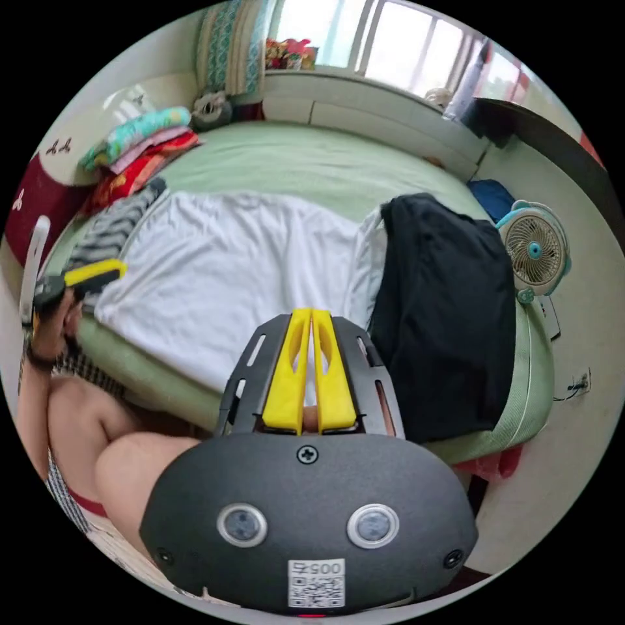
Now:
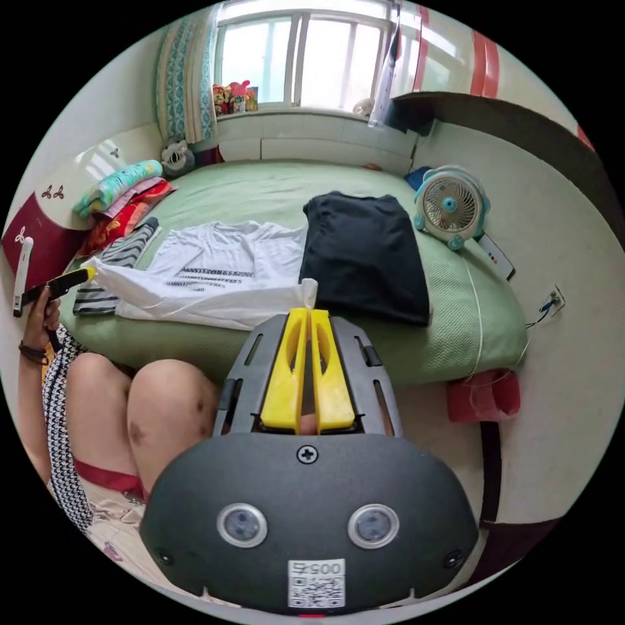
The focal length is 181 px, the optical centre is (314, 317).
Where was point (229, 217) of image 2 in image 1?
[263, 188]
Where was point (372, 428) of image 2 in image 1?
on the gripper
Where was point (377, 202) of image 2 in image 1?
[477, 229]
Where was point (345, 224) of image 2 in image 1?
[455, 269]
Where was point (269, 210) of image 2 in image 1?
[320, 190]
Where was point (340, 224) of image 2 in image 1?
[450, 265]
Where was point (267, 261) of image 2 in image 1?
[312, 280]
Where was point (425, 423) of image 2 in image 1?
hidden
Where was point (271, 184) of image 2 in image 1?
[321, 154]
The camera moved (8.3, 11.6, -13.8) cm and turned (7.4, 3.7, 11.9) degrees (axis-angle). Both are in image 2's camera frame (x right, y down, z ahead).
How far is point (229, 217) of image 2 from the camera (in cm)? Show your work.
In image 1: (263, 188)
Lens distortion: too large to triangulate
Estimated depth ≈ 51.9 cm
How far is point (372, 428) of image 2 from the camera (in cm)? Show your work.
In image 1: it moves with the camera, so can't triangulate
Estimated depth ≈ 5.6 cm
